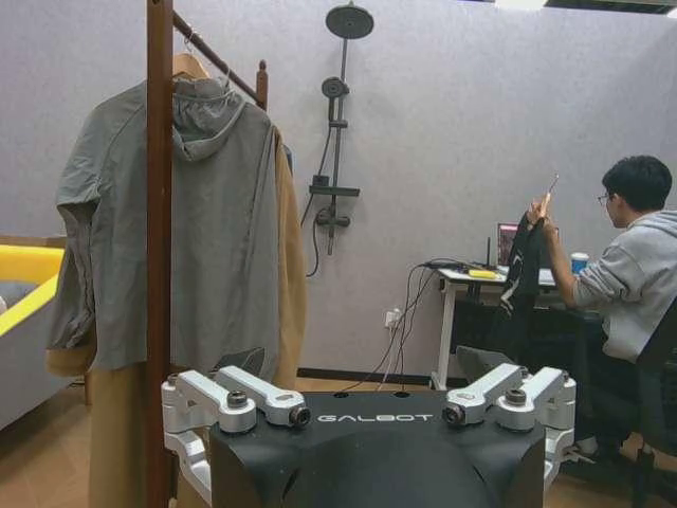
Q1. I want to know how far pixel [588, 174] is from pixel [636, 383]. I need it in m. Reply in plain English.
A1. Pixel [588, 174] and pixel [636, 383] sit about 1.28 m from each other.

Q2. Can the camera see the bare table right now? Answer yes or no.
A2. No

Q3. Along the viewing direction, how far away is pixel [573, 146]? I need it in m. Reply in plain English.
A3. From the lens, pixel [573, 146] is about 2.09 m away.

